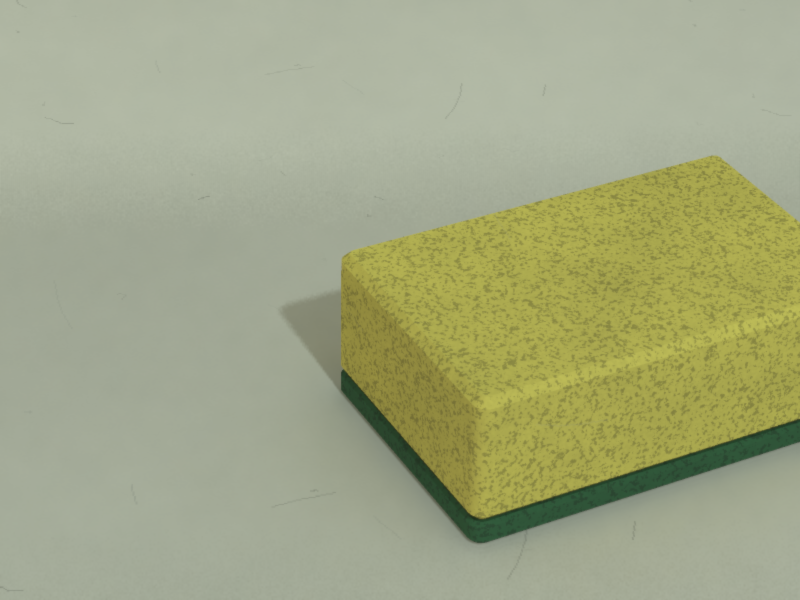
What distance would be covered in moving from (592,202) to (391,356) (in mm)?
68

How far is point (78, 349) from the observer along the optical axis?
0.631 m

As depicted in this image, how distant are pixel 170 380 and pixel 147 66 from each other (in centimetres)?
15.9

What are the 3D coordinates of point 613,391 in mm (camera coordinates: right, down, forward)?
(47, 20, 564)

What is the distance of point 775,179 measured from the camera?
0.704 meters

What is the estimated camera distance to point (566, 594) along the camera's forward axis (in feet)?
1.826

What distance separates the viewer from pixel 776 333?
0.580m

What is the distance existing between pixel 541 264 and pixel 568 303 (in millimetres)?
17

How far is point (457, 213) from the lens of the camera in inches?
27.04

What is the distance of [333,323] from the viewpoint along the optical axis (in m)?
0.642

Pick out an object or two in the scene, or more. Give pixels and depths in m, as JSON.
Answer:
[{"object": "sponge", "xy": [580, 344], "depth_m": 0.567}]

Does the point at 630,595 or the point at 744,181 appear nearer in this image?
the point at 630,595

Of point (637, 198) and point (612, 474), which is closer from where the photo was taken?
point (612, 474)

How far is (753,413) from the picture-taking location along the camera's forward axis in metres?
0.590

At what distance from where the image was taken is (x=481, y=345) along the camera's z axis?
0.566 metres

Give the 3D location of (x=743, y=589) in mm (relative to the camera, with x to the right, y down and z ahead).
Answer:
(74, 63, 559)

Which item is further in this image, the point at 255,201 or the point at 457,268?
the point at 255,201

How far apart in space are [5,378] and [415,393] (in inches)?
4.22
